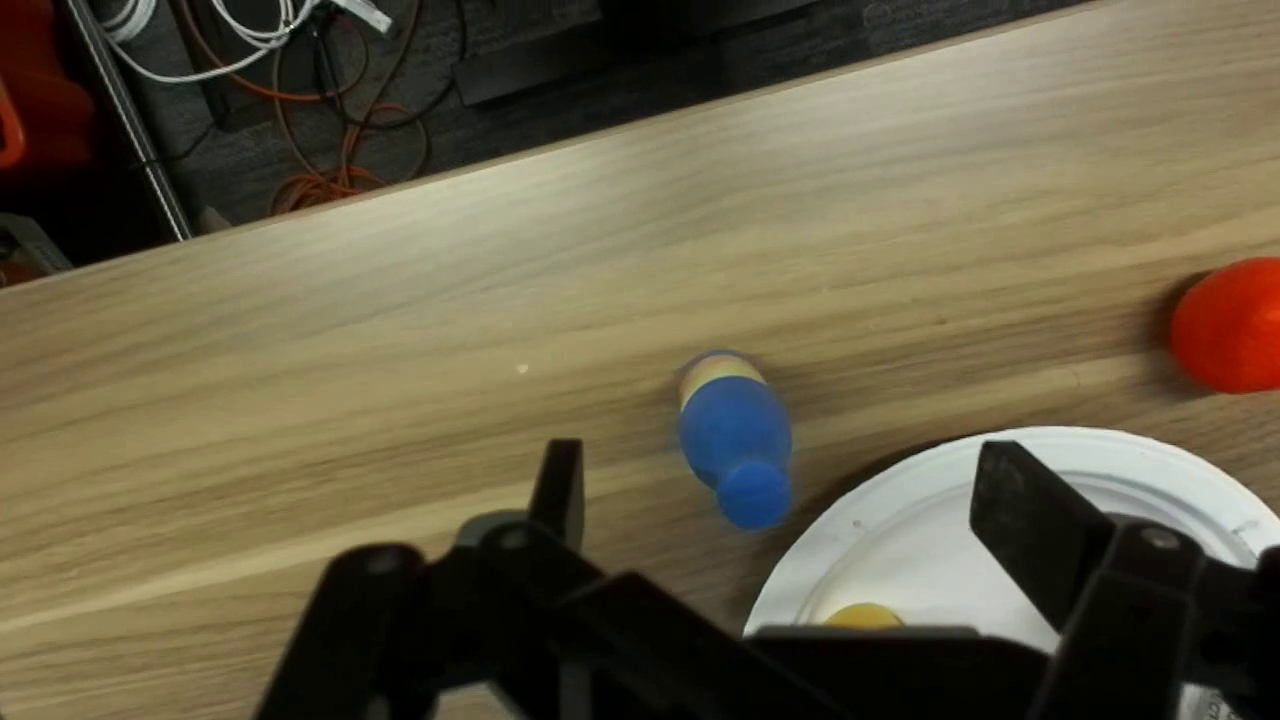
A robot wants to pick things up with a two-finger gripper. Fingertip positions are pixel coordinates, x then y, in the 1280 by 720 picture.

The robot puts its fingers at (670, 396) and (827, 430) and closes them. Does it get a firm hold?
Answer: Yes

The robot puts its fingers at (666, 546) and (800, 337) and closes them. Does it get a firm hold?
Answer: Yes

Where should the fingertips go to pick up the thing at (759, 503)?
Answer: [[653, 465], [824, 412]]

